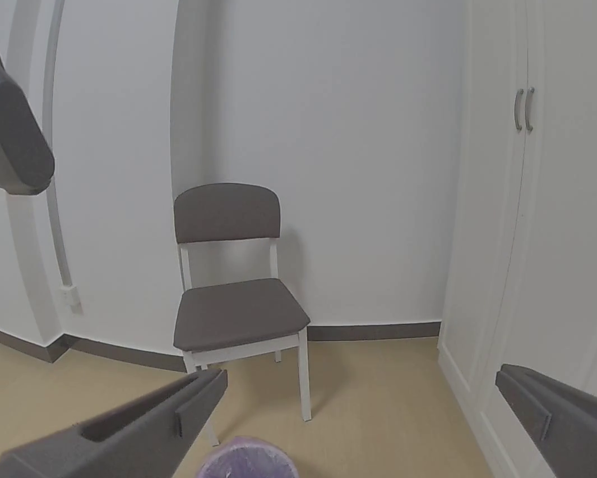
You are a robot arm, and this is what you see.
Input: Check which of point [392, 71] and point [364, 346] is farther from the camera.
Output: point [364, 346]
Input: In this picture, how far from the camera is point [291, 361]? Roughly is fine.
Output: It's roughly 129 cm from the lens.
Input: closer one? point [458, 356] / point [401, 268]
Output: Pretty sure it's point [458, 356].
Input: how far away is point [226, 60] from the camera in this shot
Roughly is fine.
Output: That's 112 cm.
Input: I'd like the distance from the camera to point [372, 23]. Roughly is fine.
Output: 100 cm.
